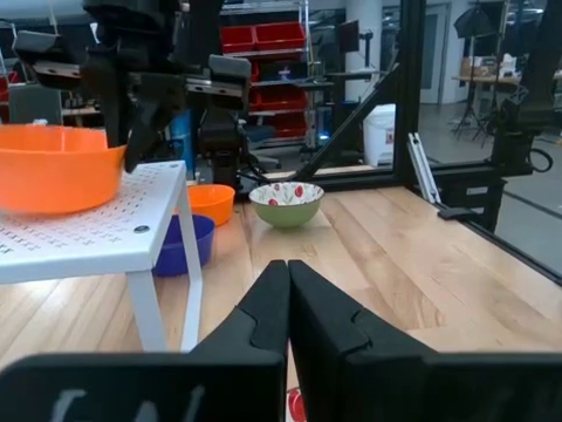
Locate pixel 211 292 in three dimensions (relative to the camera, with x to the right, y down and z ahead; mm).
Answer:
(-85, 98, 452)

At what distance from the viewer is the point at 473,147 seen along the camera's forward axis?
161.14 inches

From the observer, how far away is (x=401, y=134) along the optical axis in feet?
2.548

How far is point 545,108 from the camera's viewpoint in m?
0.786

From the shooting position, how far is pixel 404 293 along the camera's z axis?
43.8cm

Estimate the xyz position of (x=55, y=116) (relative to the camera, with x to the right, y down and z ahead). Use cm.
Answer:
(-166.2, -69.5, 267.4)

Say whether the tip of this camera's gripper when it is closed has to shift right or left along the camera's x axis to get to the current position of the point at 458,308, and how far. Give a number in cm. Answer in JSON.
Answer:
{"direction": "right", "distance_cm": 18.2}

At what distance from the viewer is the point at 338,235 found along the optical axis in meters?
0.595

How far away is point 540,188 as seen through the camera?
333.5 cm

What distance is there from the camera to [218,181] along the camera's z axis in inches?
29.38

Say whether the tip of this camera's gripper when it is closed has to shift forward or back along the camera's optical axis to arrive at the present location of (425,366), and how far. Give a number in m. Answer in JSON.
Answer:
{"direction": "back", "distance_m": 0.072}

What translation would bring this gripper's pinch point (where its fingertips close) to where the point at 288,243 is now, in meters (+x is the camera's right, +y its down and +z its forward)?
(0.008, 0.028, 0.464)

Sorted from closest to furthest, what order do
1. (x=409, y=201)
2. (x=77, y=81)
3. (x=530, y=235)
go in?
(x=77, y=81), (x=409, y=201), (x=530, y=235)

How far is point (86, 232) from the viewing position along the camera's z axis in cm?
24.1

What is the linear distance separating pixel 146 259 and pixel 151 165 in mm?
227

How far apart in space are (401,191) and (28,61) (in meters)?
0.667

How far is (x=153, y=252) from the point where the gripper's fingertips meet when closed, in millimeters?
136

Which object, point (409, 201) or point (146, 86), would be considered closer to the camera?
point (146, 86)

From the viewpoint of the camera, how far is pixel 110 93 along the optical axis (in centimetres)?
28.8

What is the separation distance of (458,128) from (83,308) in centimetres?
490.0

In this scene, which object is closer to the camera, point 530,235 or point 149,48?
point 149,48

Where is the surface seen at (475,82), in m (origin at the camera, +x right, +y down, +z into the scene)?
(2.114, -1.396, 4.272)

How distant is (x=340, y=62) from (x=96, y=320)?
4.073 m

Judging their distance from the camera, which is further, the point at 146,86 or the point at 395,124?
the point at 395,124

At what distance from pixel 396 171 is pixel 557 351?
500 millimetres

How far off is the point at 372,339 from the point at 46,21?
5295mm

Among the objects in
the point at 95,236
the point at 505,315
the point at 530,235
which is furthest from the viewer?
the point at 530,235
